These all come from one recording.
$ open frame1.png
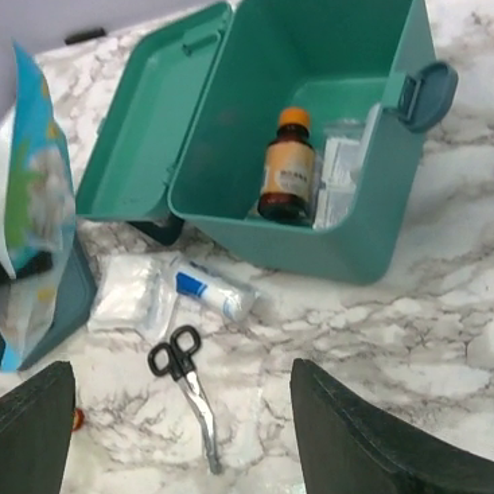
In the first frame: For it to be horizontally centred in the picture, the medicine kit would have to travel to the left.
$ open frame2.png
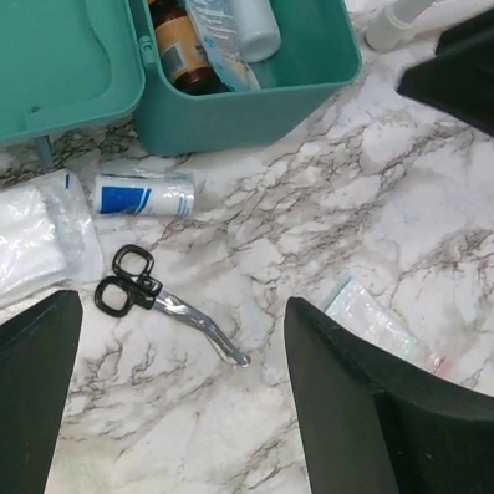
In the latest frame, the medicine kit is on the left.
